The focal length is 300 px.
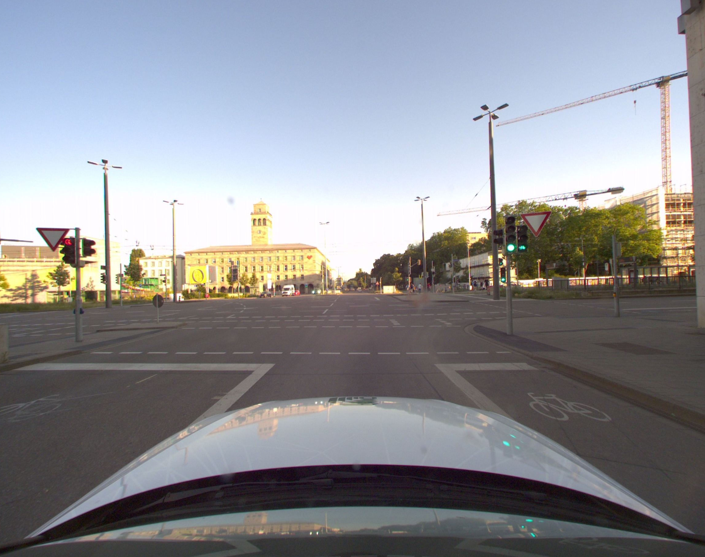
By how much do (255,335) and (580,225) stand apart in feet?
255

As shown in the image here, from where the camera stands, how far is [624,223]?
64.1 m

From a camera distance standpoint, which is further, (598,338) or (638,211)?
(638,211)

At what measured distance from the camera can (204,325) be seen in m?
13.0

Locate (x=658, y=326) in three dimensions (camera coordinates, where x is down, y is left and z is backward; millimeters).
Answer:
(1550, -9950, -9772)

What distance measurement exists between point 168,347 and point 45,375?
272 centimetres

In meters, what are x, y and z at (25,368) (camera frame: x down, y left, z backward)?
(1.79, 6.61, -5.86)

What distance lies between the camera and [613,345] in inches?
288

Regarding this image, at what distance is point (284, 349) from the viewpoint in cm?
757

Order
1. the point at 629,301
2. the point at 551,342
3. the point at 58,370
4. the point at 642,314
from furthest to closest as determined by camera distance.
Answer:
the point at 629,301
the point at 642,314
the point at 551,342
the point at 58,370

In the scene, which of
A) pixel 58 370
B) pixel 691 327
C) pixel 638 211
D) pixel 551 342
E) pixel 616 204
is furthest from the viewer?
pixel 616 204

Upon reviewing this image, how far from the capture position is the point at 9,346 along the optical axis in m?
5.88

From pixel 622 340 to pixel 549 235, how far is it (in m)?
81.6

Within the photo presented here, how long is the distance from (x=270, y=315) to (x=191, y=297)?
6192 centimetres

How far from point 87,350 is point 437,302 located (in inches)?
831

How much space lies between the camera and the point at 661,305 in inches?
681

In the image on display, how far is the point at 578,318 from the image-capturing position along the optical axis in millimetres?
12766

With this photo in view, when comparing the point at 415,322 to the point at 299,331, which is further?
the point at 415,322

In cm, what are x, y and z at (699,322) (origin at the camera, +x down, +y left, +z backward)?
(135, -1061, -919)

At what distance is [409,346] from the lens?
8002 mm

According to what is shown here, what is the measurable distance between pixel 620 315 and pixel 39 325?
30.2 m

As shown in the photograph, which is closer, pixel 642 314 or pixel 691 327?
pixel 691 327

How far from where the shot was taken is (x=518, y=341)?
8.23m
